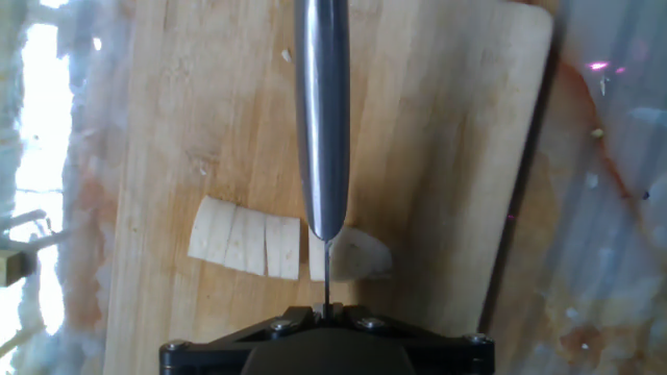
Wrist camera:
Query: depth of the white radish at column 286, row 247
Result: Looks like 27.6 cm.
Query: How far back from the lens is the knife at column 322, row 115?
Result: I'd estimate 14.3 cm.
Query: For the log: distance between the white radish at column 286, row 247 and the knife at column 322, row 115?
Result: Looks like 14.8 cm.
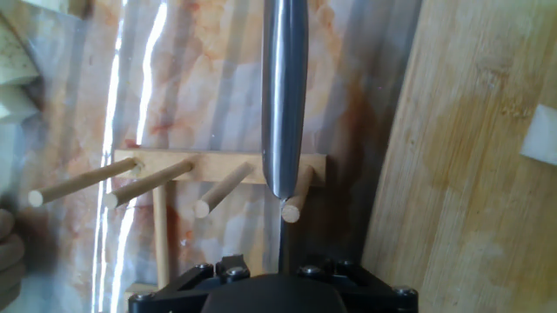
Query: depth of the rack peg at column 296, row 202
Result: Looks like 19.0 cm.
Query: How far back from the lens is point column 130, row 18?
Result: I'd estimate 29.0 cm.
Query: For the log: distance between point column 187, row 23 and the rack peg at column 296, row 202?
Result: Looks like 16.8 cm.
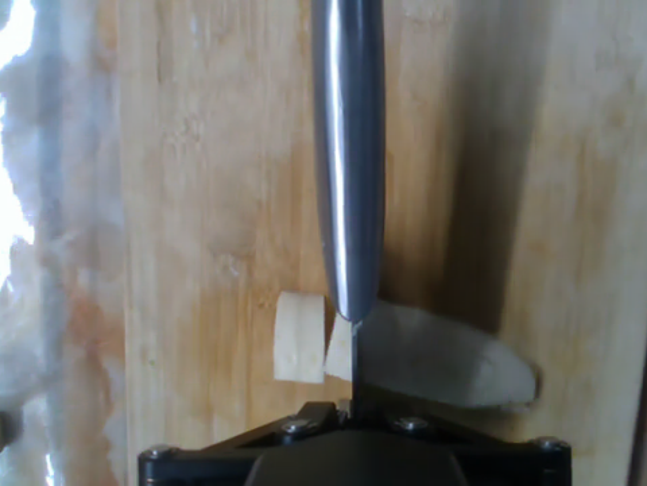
Query: depth of the thin cut slice at column 295, row 336
Result: Looks like 26.2 cm.
Query: How far back from the lens is the knife at column 345, row 161?
Result: I'd estimate 14.3 cm.
Query: For the log: distance between point column 144, row 154 and the thin cut slice at column 295, row 336?
Result: Looks like 10.1 cm.
